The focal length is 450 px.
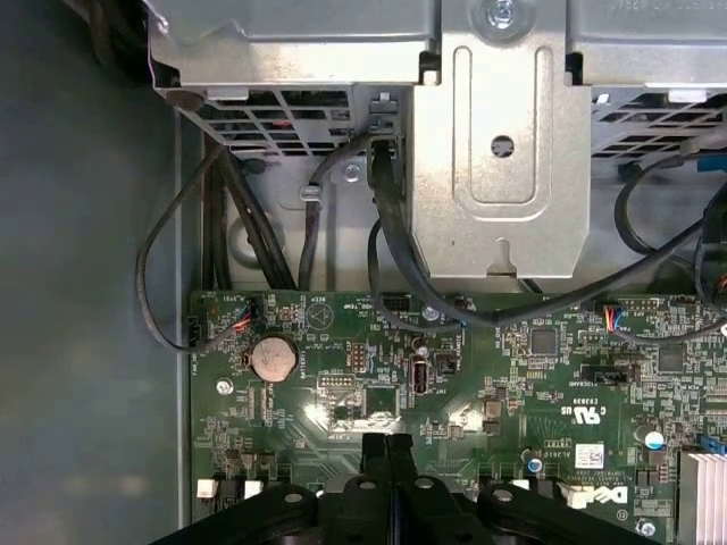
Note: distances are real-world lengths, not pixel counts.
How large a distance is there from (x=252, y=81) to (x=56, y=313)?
8.3cm

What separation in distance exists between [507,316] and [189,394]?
0.487 ft

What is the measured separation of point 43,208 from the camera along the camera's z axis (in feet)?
0.380

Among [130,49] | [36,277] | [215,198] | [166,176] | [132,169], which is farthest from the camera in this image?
[215,198]

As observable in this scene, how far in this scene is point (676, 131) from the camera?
16.4cm

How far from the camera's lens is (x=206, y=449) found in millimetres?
209

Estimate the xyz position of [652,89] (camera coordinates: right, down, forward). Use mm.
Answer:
(82, -53, 125)

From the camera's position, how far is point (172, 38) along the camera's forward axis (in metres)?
0.124

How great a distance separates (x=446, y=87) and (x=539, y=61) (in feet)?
0.084

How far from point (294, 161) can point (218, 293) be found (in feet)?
0.236

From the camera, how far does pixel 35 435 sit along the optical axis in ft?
0.369

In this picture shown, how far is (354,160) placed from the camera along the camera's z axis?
21.2cm

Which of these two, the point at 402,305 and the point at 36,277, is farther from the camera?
the point at 402,305

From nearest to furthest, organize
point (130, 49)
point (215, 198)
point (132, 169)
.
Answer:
point (130, 49) → point (132, 169) → point (215, 198)

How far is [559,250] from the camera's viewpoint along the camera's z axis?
4.81 inches

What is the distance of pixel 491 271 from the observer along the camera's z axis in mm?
124

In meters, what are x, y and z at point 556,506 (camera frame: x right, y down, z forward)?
(0.044, 0.052, 0.101)

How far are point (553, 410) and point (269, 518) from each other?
0.154 meters

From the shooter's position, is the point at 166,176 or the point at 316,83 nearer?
the point at 316,83

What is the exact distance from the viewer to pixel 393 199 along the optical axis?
0.134 m

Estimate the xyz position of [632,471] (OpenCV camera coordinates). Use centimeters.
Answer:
(12.5, 9.0, 20.5)

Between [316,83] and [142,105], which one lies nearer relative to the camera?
[316,83]

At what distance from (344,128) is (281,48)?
0.047 metres
